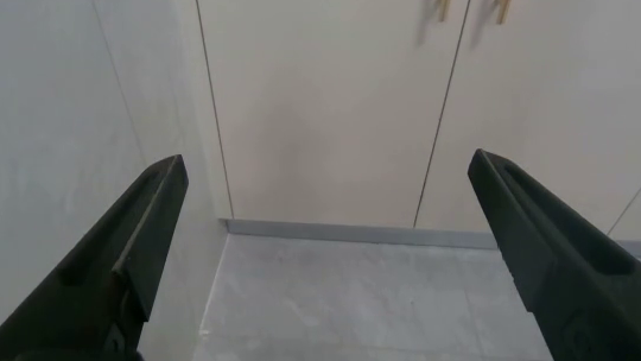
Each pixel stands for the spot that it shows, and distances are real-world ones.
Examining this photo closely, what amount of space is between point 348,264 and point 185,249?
0.384 m

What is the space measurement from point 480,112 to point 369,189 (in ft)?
0.816

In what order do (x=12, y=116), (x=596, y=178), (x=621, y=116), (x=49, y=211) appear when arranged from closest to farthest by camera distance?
(x=12, y=116) < (x=49, y=211) < (x=621, y=116) < (x=596, y=178)

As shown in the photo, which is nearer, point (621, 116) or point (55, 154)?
point (55, 154)

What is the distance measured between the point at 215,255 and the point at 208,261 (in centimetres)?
4.0

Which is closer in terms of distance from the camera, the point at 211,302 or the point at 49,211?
the point at 49,211

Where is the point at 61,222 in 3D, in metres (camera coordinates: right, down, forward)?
(-0.248, 0.040, 0.347)

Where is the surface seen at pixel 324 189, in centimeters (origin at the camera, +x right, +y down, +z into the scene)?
(0.6, 1.9, 78.2)

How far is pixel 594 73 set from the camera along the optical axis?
619mm

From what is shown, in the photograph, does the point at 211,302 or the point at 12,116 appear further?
the point at 211,302

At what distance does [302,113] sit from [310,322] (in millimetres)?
430

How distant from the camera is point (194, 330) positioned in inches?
28.81

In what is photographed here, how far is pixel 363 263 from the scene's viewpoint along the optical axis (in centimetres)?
89.8

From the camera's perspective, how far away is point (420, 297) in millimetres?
841

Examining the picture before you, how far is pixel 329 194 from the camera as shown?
79.1 cm

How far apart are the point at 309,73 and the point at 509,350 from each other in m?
0.661

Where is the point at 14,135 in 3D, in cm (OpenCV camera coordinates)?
(-24.5, -3.6, 28.8)

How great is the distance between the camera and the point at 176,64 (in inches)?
23.19

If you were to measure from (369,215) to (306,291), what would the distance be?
0.218 metres

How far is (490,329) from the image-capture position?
31.19 inches

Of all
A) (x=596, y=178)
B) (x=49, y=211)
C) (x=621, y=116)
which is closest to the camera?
(x=49, y=211)

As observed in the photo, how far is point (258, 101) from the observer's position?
665 mm

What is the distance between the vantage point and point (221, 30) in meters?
0.593
